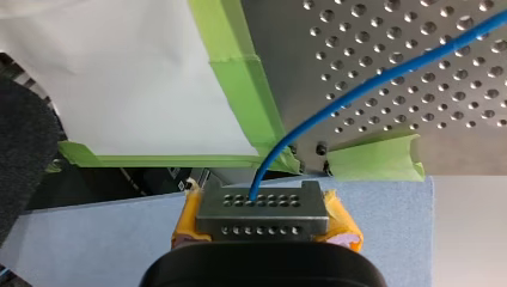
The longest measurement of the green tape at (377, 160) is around 7.4 cm.
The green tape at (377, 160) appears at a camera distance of 32.5 cm.
